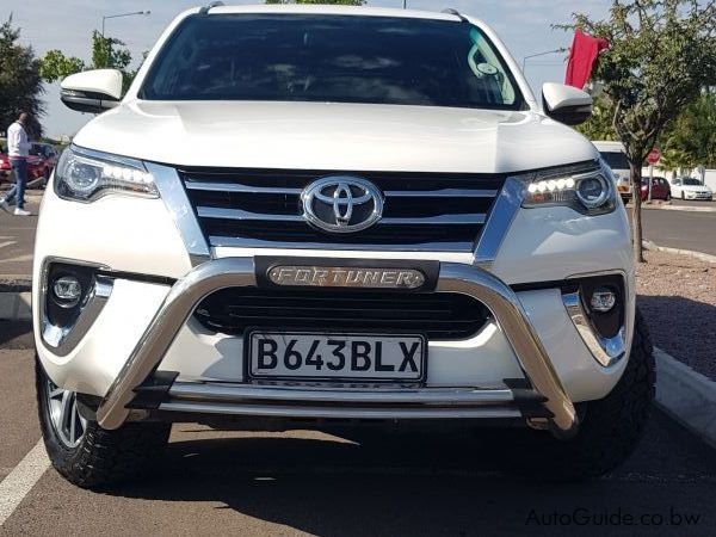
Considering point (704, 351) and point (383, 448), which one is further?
point (704, 351)

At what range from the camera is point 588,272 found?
138 inches

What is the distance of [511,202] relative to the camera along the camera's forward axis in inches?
136

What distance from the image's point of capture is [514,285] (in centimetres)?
336

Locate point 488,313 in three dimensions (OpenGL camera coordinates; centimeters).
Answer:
(39, -13, -337)

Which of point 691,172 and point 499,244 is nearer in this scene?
point 499,244

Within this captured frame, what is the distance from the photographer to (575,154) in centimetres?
374

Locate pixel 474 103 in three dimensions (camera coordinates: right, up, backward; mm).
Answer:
(493, 700, -4789)

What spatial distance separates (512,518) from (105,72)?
2.52 metres

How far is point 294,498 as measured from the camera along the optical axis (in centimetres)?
415

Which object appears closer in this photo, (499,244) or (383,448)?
(499,244)

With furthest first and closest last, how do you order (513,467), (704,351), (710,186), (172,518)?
(710,186)
(704,351)
(513,467)
(172,518)

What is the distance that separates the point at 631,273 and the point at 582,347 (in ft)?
1.18

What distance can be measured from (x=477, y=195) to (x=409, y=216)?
8.7 inches

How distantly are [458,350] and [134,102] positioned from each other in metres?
1.91

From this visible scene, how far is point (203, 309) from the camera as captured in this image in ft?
11.0

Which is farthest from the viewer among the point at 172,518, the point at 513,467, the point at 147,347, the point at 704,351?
the point at 704,351

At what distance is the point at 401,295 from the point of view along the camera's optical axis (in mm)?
3352

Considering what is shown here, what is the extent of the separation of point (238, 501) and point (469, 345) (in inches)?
48.6

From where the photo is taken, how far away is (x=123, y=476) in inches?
161

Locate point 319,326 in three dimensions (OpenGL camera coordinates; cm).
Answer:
(-12, -17, -338)

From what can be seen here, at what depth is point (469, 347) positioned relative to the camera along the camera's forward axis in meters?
3.34

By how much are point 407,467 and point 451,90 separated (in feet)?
5.33
